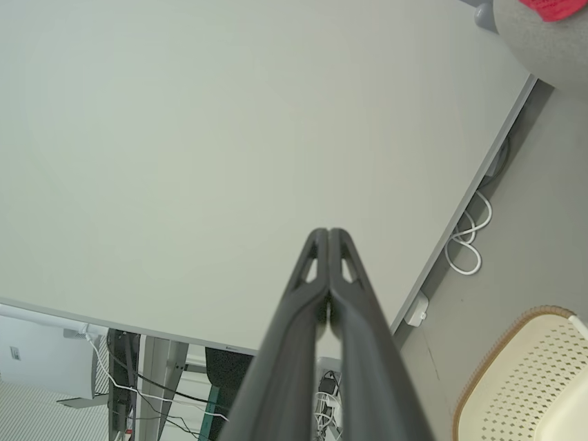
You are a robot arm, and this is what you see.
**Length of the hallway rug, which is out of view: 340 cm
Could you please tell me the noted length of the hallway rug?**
340 cm

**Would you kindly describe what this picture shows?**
A gripper is held over a large, plain white tabletop, with white cables on the grey floor, a cream perforated object at the lower right, and some equipment and wires at the lower left.

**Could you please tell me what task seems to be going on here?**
No clear task; nothing is being handled

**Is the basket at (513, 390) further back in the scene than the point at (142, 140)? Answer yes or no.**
No.

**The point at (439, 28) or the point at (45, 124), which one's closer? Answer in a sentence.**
Depth-wise, of the point at (45, 124) and the point at (439, 28), the nearer is the point at (439, 28).

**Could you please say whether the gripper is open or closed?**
The gripper looks closed, with its fingertips together.

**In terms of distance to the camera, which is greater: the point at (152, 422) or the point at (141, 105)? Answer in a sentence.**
Given the point at (152, 422) and the point at (141, 105), the farther one from the lens is the point at (152, 422).

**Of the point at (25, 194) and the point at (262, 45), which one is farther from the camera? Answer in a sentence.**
Of the point at (262, 45) and the point at (25, 194), the one sitting further away is the point at (25, 194).

